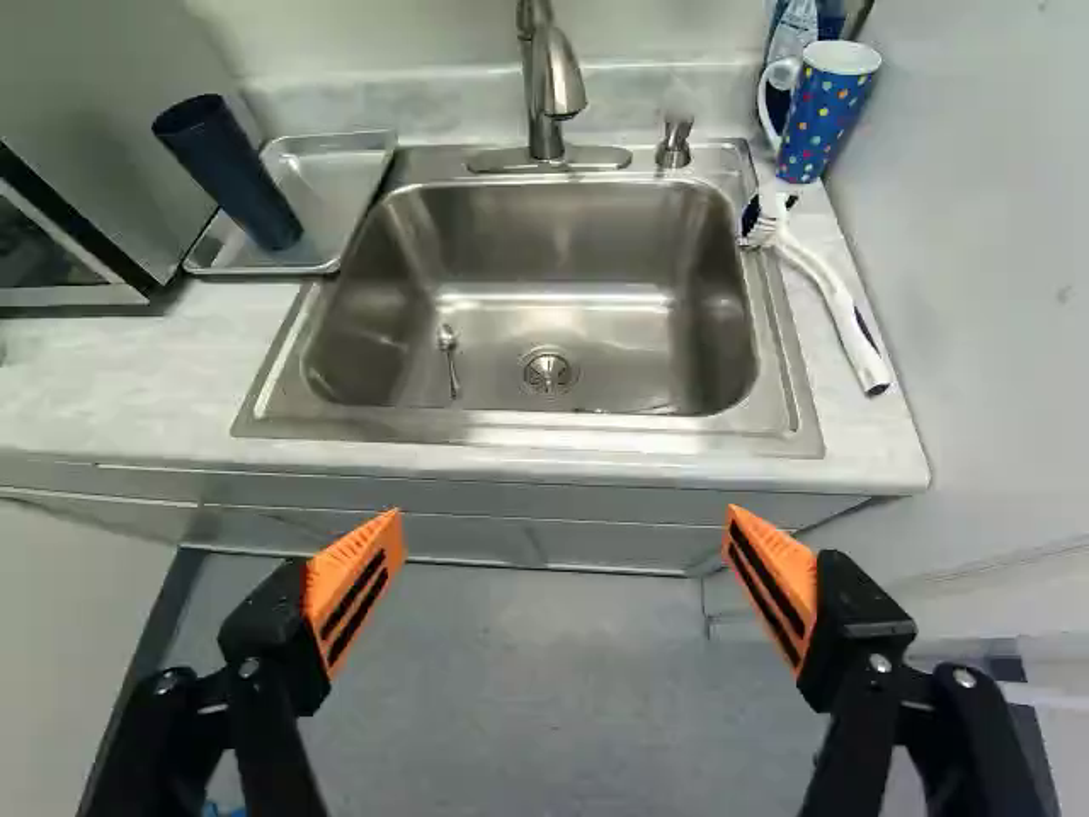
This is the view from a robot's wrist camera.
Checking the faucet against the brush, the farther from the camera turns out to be the brush.
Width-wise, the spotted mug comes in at 5.3 inches.
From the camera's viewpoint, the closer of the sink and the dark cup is the dark cup.
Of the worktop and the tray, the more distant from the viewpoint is the tray.
